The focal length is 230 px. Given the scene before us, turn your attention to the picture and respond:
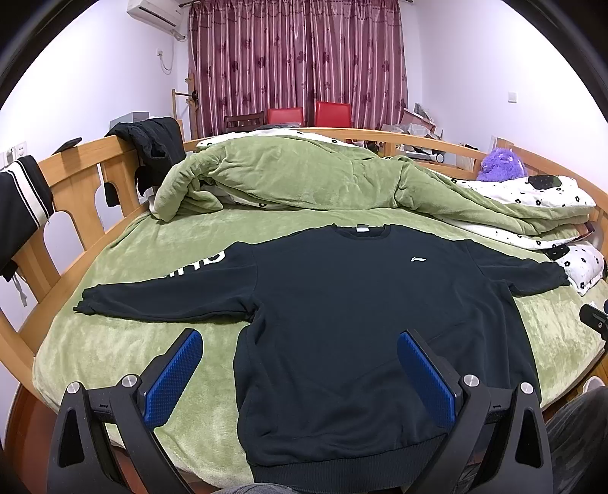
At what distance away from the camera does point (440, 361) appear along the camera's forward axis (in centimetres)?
7.9

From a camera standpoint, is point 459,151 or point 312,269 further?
point 459,151

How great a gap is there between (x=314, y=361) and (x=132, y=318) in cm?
36.9

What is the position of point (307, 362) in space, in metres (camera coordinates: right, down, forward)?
(0.010, 0.140, 0.313)

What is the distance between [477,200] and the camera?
0.685m

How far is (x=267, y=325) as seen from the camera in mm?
366

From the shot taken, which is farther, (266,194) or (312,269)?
(266,194)

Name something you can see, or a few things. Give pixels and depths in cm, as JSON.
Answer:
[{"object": "black sweatshirt", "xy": [361, 303], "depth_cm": 41.2}, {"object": "bunched green quilt", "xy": [304, 179], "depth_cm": 78.3}, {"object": "small white logo", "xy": [417, 259], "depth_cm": 52.3}]

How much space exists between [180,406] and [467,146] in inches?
84.07

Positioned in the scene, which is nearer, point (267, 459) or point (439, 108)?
point (267, 459)

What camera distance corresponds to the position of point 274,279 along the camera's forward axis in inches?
18.29

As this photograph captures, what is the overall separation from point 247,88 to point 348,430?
267.7cm

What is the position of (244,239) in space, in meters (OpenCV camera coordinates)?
(-0.154, -0.068, 0.630)

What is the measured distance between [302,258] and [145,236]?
22.35 inches

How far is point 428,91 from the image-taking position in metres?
1.764

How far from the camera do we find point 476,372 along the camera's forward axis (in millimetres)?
251

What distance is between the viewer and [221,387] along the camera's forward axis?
28.2 cm

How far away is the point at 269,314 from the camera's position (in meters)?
0.385
